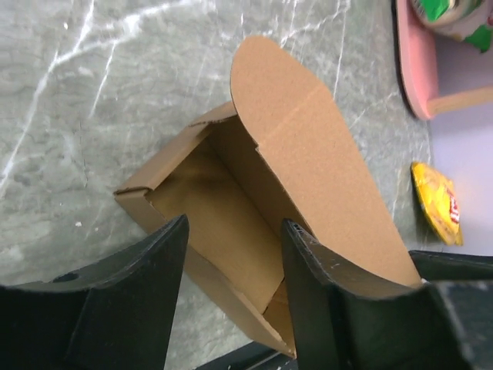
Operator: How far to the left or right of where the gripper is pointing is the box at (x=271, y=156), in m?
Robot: 0.016 m to the right, roughly.
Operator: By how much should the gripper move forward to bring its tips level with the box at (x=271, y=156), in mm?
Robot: That'd be 5 mm.
